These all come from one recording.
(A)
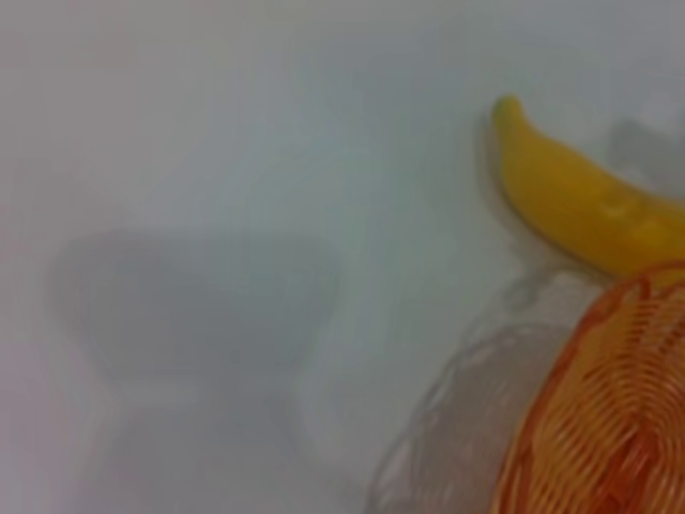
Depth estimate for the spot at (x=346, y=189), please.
297 millimeters
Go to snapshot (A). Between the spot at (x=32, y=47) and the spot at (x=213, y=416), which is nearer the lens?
the spot at (x=213, y=416)
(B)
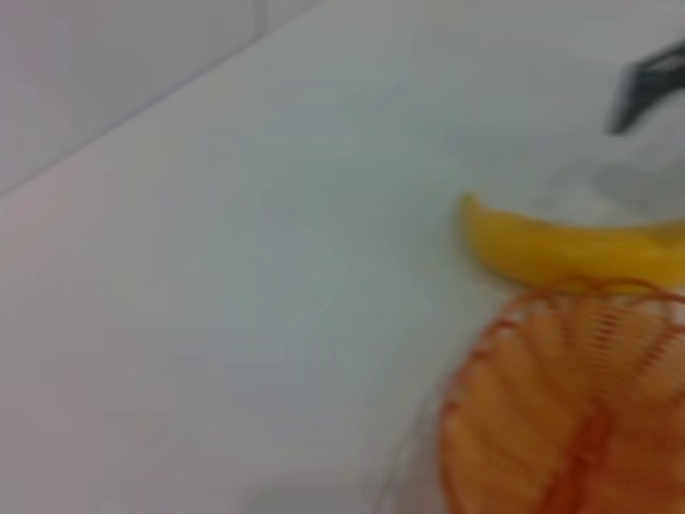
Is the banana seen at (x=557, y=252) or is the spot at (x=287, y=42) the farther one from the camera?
the spot at (x=287, y=42)
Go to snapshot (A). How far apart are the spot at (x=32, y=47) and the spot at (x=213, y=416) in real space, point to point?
183 millimeters
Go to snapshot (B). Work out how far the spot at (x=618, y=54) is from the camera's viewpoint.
664 millimeters
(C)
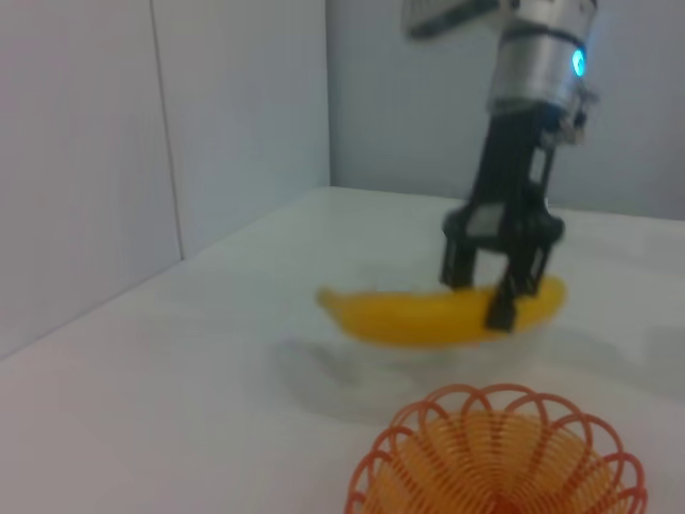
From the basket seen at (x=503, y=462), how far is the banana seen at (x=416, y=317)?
98 millimeters
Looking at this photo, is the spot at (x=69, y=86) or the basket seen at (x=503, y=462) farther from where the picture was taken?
the spot at (x=69, y=86)
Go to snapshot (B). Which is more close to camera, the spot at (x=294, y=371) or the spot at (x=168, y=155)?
the spot at (x=294, y=371)
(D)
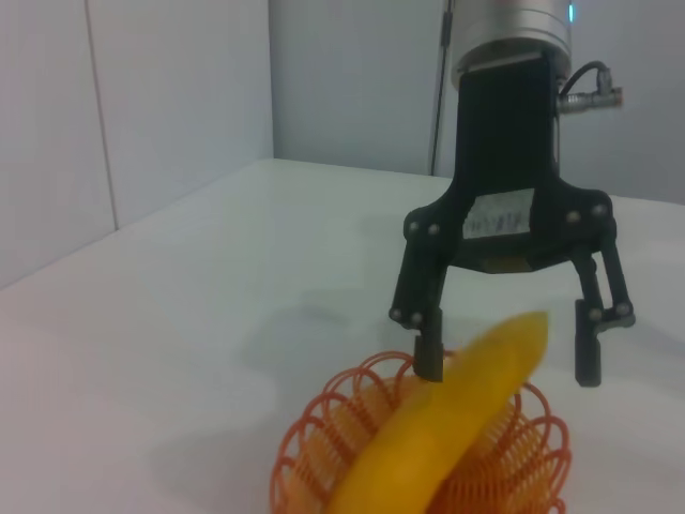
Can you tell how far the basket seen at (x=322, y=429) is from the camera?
340 millimeters
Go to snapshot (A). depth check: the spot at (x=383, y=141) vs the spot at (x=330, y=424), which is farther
the spot at (x=383, y=141)
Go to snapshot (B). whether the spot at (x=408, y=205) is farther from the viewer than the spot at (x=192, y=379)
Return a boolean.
true
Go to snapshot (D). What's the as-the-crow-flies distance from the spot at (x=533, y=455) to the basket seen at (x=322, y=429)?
108 millimeters
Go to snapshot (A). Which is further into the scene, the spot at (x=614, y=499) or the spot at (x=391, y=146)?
the spot at (x=391, y=146)
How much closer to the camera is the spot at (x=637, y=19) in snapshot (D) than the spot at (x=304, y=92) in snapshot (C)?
134 millimeters
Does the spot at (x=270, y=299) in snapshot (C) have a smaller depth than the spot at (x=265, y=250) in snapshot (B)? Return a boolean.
false
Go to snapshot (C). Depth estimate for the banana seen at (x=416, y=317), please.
411 millimeters
